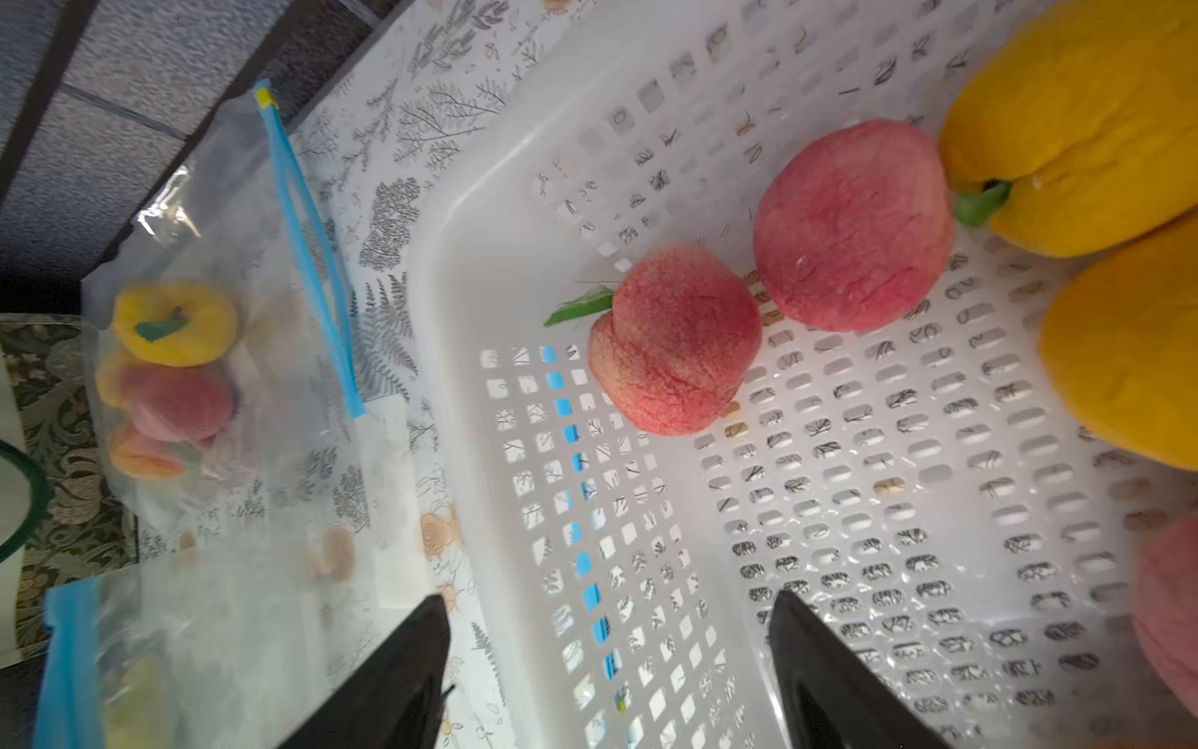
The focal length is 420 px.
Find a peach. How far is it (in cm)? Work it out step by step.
Position in the image: (678, 340)
Edge pixels: (620, 410), (733, 272)
Size in the image = √((733 − 620)² + (410 − 272)²) = 178 px
Actual size ≈ 6.1 cm
Distance = focal length × actual size / size in the image = 420 × 6.1 / 178 = 14.4 cm
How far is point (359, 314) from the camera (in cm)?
32.1
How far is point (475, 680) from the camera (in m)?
0.27
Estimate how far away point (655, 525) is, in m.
0.18
